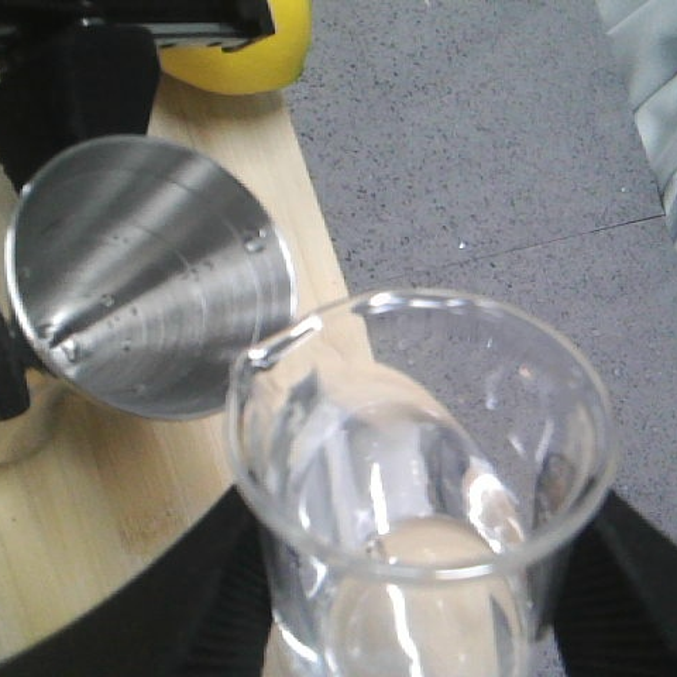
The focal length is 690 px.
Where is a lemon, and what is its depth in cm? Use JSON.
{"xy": [267, 64], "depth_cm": 25.0}
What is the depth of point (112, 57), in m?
0.140
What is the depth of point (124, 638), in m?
0.068
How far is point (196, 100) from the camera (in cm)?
27.1
